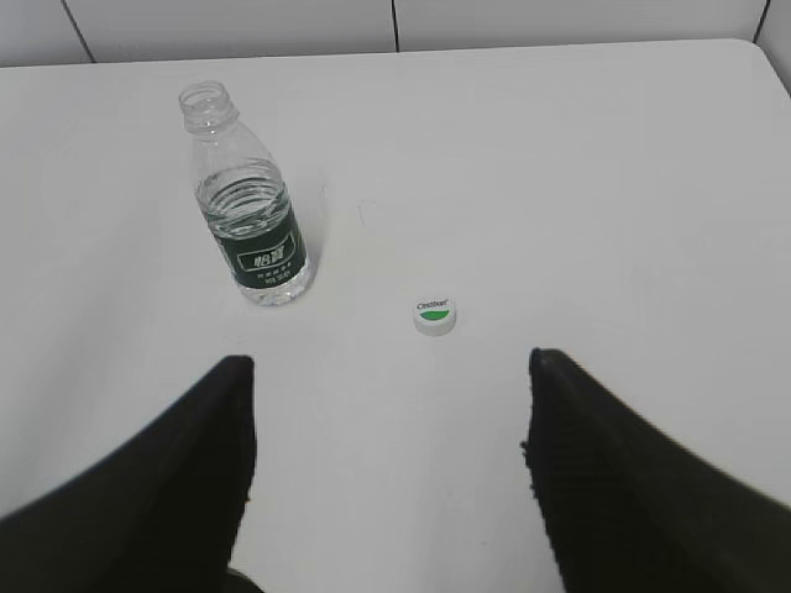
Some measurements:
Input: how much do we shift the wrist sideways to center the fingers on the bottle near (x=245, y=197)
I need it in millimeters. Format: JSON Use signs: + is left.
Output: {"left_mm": 90}
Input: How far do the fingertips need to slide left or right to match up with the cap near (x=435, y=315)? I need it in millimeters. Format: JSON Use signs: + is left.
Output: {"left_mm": -36}
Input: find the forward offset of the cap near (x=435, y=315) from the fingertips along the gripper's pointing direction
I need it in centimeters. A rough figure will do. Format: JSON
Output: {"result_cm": 28}
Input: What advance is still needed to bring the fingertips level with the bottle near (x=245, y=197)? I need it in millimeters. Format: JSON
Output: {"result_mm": 281}
